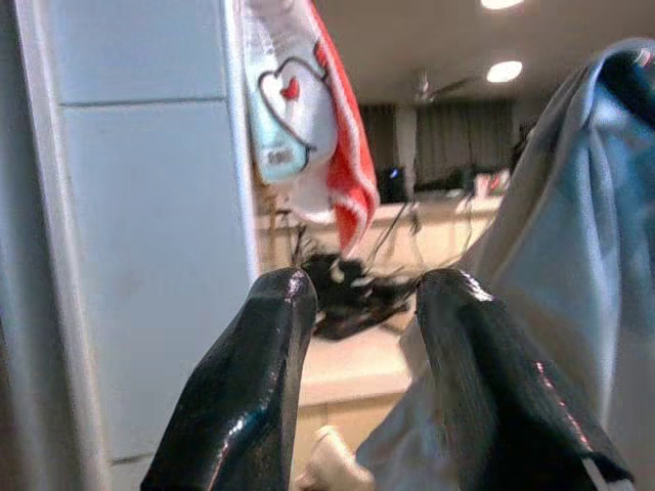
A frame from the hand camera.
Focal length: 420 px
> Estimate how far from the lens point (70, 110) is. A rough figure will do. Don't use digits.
Three hundred twelve millimetres.
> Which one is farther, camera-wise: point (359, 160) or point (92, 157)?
Point (359, 160).
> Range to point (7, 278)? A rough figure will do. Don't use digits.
Three hundred millimetres.
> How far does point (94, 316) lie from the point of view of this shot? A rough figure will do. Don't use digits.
Three hundred twenty-seven millimetres.
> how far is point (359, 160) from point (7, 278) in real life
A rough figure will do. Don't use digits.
Three hundred twenty-two millimetres.
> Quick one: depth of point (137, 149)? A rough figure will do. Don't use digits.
Three hundred twenty-five millimetres.
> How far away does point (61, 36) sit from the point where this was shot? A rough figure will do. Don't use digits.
Three hundred seven millimetres.
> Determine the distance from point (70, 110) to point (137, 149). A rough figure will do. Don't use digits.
Fifty-five millimetres.
